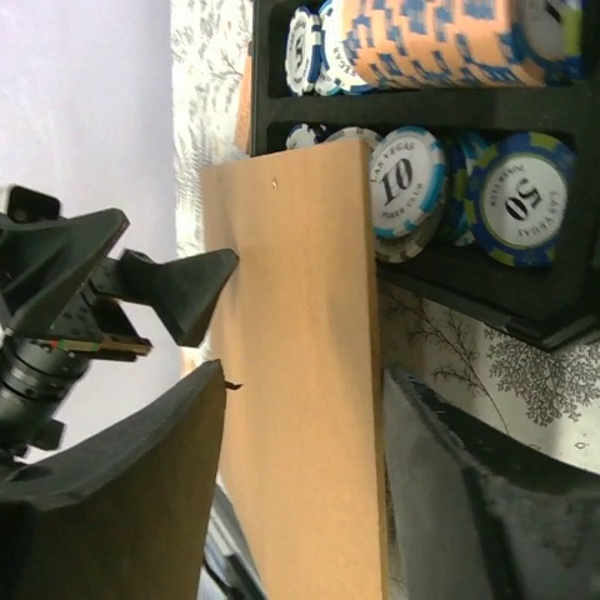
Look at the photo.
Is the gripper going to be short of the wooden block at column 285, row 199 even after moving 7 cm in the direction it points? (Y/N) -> Y
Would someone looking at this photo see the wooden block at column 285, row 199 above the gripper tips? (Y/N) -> Y.
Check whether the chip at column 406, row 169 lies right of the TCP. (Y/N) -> Y
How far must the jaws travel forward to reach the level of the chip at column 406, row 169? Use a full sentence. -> Counting only the direction the gripper points, the chip at column 406, row 169 is ahead of the jaw tips by 2.8 in.
